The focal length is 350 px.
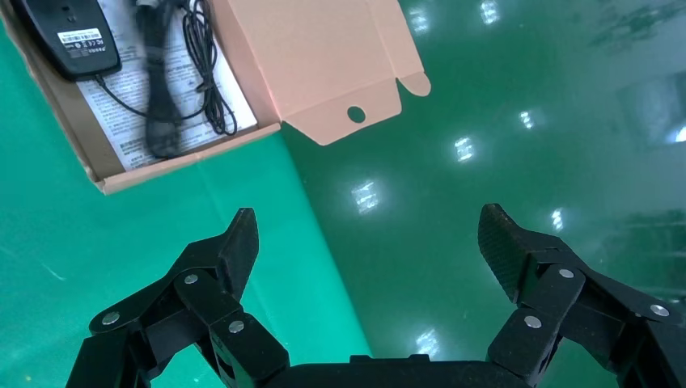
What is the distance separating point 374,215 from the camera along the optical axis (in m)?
0.507

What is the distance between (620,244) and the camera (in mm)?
783

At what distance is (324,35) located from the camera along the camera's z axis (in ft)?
1.348

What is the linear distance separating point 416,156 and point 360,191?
0.125 metres

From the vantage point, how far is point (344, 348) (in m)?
0.456

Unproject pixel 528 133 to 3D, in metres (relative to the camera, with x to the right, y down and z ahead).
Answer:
(0.350, -0.123, 0.671)

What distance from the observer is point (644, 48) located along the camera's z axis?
0.891 metres

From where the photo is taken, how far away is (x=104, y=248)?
326 millimetres

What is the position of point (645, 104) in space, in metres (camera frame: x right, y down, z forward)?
(0.757, -0.235, 0.880)

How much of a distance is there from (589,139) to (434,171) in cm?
43.8

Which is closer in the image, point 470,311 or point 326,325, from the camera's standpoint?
point 326,325

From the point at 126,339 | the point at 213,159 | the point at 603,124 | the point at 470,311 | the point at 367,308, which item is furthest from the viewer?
the point at 603,124

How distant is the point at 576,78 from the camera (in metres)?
0.760

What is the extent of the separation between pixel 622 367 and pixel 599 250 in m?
0.799

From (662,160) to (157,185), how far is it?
114.8cm

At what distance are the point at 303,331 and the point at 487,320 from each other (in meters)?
0.364

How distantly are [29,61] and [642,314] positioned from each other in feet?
1.442

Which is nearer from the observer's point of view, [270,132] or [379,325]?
[270,132]

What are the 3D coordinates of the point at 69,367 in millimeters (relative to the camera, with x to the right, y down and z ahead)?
(-239, 147, 303)

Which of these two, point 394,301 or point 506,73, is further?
point 506,73

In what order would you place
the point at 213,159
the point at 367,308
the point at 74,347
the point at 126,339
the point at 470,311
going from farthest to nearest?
the point at 470,311 > the point at 367,308 > the point at 213,159 > the point at 74,347 > the point at 126,339

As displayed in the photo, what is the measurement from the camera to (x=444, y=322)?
564mm

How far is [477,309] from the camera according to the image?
61.1 cm
